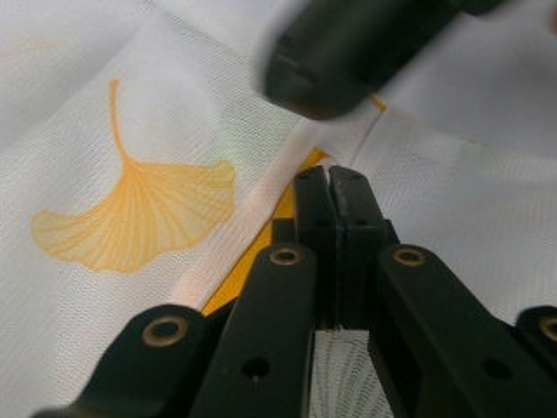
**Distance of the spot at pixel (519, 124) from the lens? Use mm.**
144 mm.

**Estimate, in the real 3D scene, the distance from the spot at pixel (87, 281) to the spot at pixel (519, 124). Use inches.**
6.3 in.

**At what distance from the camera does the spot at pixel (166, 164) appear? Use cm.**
11.1 cm.

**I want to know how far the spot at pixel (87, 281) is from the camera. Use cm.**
9.7 cm.

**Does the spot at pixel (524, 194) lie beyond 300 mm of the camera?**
No.

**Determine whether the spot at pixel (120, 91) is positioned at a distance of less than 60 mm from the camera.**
No.

